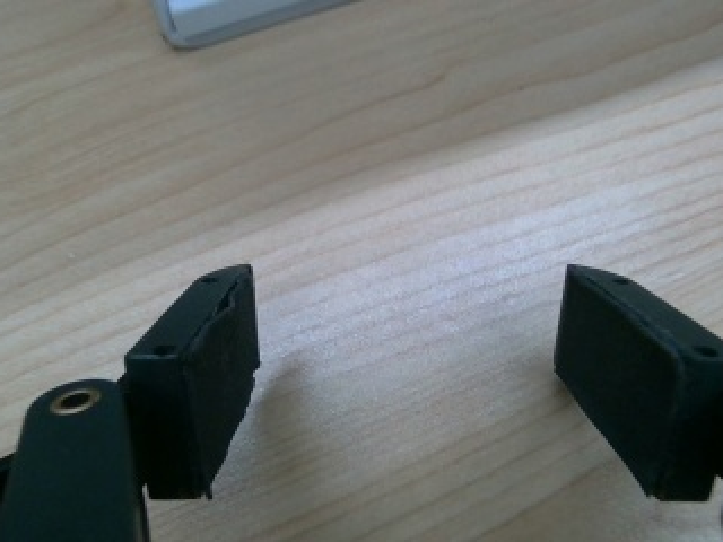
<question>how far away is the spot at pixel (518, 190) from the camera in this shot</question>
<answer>I'd say 13.3 cm.</answer>
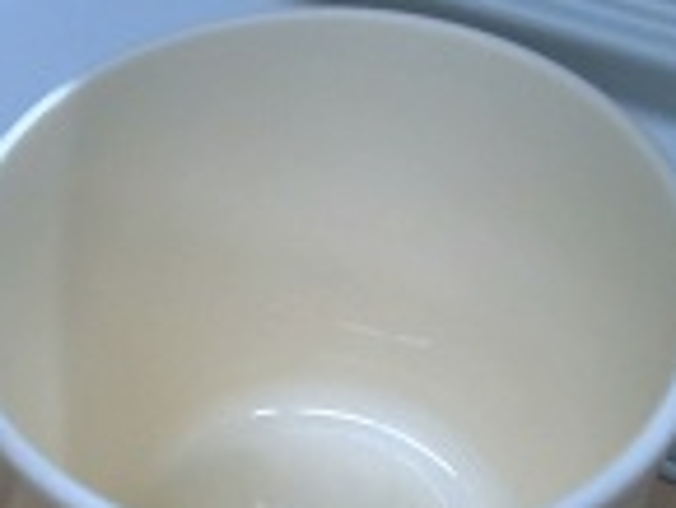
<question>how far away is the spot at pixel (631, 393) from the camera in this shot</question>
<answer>I'd say 10.9 cm.</answer>
